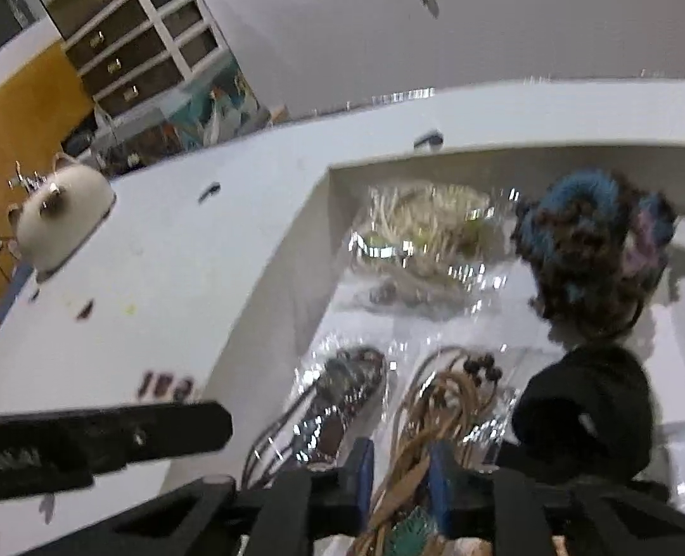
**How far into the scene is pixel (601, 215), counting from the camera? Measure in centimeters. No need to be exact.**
About 20 cm.

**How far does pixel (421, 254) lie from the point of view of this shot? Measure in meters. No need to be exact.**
Pixel (421, 254) sits about 0.26 m away.

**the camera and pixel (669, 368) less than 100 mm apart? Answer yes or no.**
No.

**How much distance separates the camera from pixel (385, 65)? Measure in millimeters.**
About 1088 mm from the camera.

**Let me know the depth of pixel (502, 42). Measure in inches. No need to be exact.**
Roughly 37 in from the viewpoint.

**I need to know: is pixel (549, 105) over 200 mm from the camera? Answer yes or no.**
Yes.

